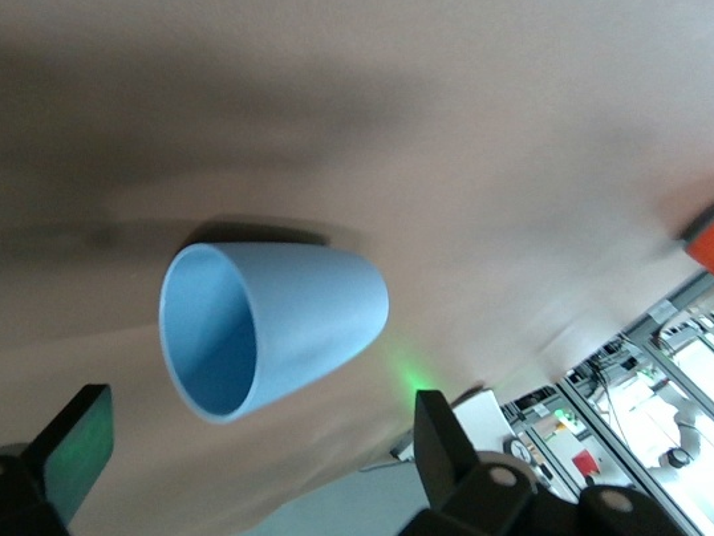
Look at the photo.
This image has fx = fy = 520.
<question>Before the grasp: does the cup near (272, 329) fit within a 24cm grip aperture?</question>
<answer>yes</answer>
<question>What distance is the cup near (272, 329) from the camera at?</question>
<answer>19.9cm</answer>
